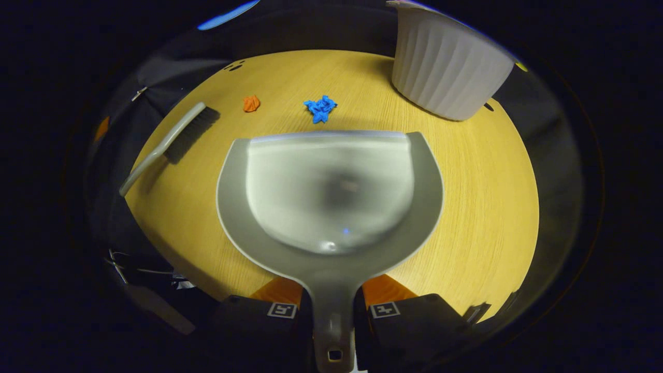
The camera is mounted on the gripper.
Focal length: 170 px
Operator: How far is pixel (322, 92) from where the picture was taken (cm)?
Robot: 25.1 centimeters
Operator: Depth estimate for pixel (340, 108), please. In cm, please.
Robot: 23.4 centimeters
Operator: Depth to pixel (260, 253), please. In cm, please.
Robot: 11.6 centimeters
